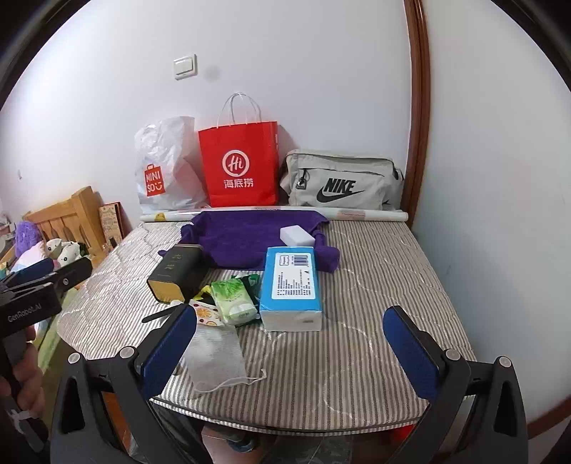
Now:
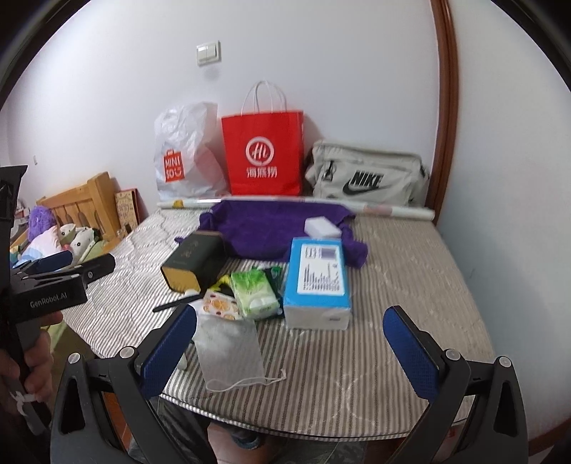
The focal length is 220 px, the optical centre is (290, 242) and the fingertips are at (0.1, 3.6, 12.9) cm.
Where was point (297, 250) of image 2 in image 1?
[271, 259]
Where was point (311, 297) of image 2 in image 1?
[285, 302]
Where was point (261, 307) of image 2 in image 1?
[240, 313]
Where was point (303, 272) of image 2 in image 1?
[277, 279]
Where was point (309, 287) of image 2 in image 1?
[282, 292]
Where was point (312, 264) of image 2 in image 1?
[286, 271]
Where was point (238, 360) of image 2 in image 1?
[222, 362]
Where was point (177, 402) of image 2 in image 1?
[170, 406]
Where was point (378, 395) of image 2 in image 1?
[354, 390]
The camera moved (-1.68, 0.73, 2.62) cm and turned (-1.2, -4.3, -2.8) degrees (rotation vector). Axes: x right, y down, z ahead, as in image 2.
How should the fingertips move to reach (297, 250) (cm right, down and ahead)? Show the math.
Same point in image 1: (271, 259)
Lens distortion: small
Corrected for the turn = (271, 259) rotated by (1.2, 4.3, 2.8) degrees = (287, 254)
Disparity in x = 287 - 297 = -10 px
Pixels from centre = 287 - 290 = -3 px
Depth = (focal length · move right - pixels from centre · move ahead) / disparity = (220 · (-1.68) - (-3) · 2.62) / (-10) = (-369.6 - (-7.86)) / (-10) = -361.74 / (-10) = 36.2 cm
Right of the camera = (x - centre x) · depth / focal length = (297 - 290) · 36.2 / 220 = 1.2 cm
Down from the camera = (y - centre y) · depth / focal length = (250 - 242) · 36.2 / 220 = 1.3 cm
From the fingertips = (right, down, depth) - fingertips = (1.2, 1.3, 36.2) - (0.1, 3.6, 12.9) = (1.1, -2.3, 23.3) cm
Is that point where the fingertips would close? no
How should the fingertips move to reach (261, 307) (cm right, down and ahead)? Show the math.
Same point in image 1: (240, 313)
Lens distortion: small
Corrected for the turn = (240, 313) rotated by (1.2, 4.3, 2.8) degrees = (254, 305)
Disparity in x = 254 - 261 = -7 px, too small to triangulate
Estimated depth ≈ 29.3 cm
Right of the camera ≈ -3.9 cm
Down from the camera ≈ 9.0 cm
From the fingertips = (right, down, depth) - fingertips = (-3.9, 9.0, 29.3) - (0.1, 3.6, 12.9) = (-4.0, 5.4, 16.4) cm
Is that point where the fingertips would close? no
